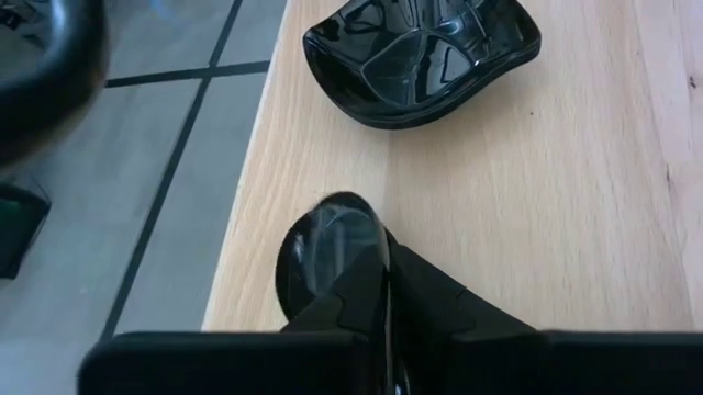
(1) How far off is point (482,204) from point (78,301) (metres)? Digits only.
Solution: 2.12
(2) Find the distance between point (201,350) and the camera. Give it in metres. Digits only.
Solution: 0.03
(3) Where along the depth axis is point (482,204), counting from the camera (metres)? Digits only.
Solution: 0.15
(4) Where along the depth axis is point (275,20), counting from the camera (metres)? Digits only.
Solution: 1.92
(5) distance camera point (226,192)
Give it in metres. Digits only.
Solution: 1.59
(6) Estimate depth: point (153,48). Give it in metres. Digits only.
Solution: 2.30
